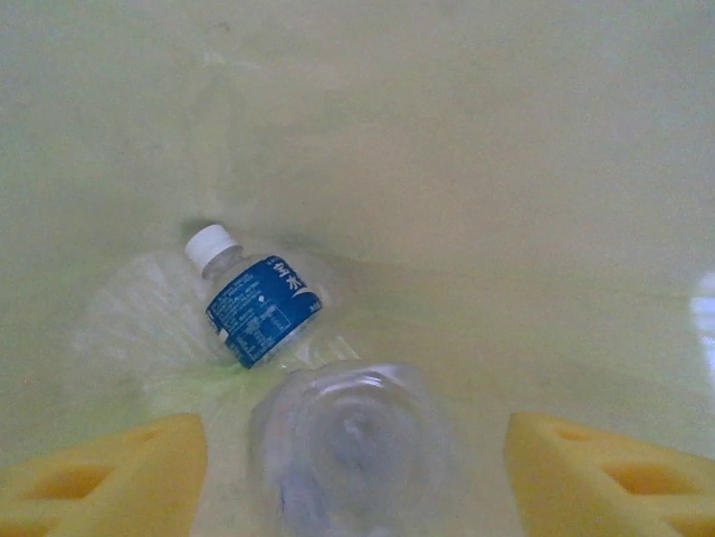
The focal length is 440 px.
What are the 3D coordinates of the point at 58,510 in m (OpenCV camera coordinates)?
(-0.038, 0.031, 0.056)

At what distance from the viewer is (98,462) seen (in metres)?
0.070

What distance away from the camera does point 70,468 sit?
7.0 cm

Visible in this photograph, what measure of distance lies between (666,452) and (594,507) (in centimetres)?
1.9

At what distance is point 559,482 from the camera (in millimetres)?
71

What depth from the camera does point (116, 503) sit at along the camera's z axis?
6.1 cm

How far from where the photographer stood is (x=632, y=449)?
71 mm

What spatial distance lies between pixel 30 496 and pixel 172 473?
0.022m

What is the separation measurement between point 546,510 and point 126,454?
0.236 feet

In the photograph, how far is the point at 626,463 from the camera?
0.227ft

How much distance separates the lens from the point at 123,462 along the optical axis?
68 millimetres

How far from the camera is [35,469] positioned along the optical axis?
67 millimetres

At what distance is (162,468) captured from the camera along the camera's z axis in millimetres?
75

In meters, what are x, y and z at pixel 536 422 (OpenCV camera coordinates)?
(0.035, 0.029, 0.082)

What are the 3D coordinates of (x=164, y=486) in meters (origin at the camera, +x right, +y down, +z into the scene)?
(-0.032, 0.038, 0.076)

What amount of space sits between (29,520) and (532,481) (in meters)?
0.080
